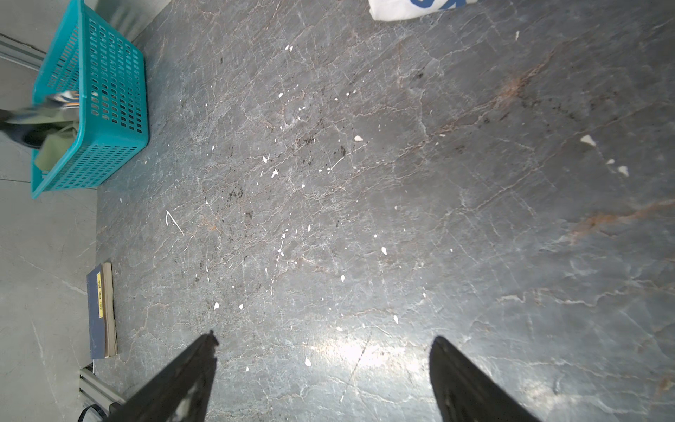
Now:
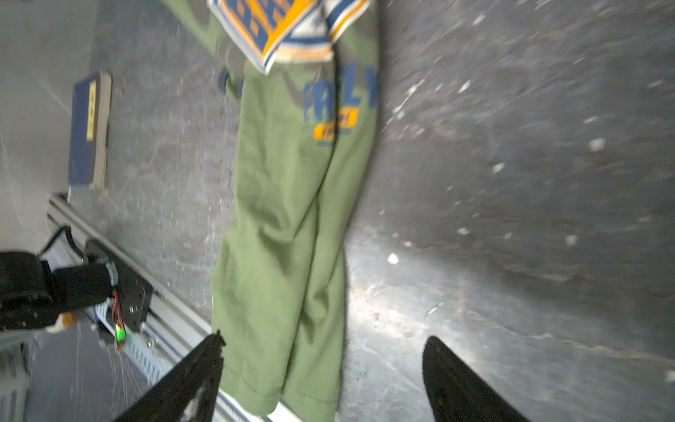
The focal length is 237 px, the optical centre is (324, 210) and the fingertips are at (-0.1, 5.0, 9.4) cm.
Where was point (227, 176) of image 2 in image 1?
[195, 323]
